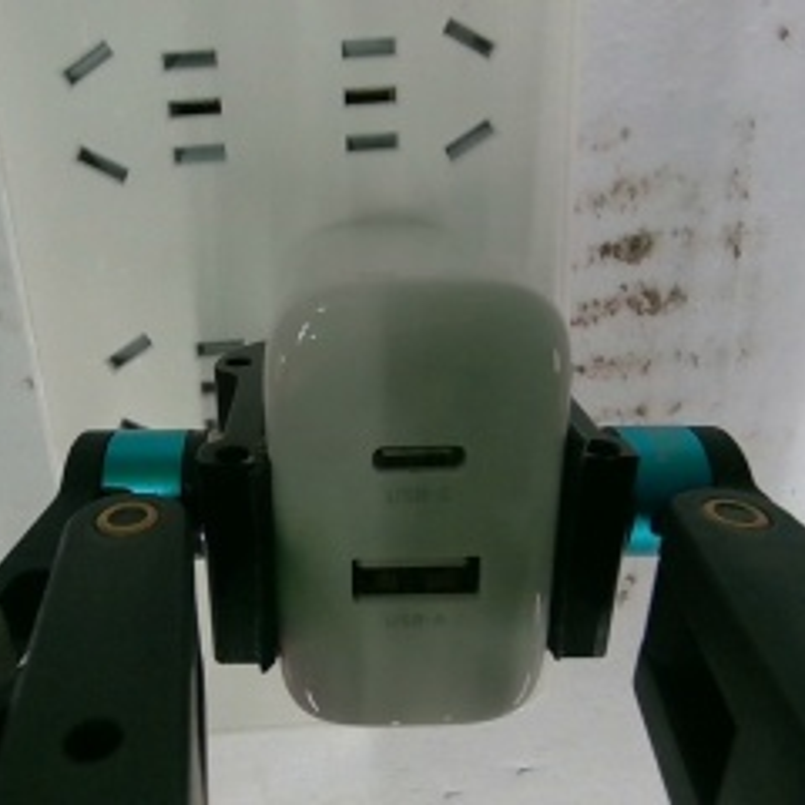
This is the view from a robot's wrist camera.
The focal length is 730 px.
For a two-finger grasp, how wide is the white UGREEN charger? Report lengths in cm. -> 3.2 cm
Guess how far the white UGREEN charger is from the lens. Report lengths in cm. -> 7.8 cm
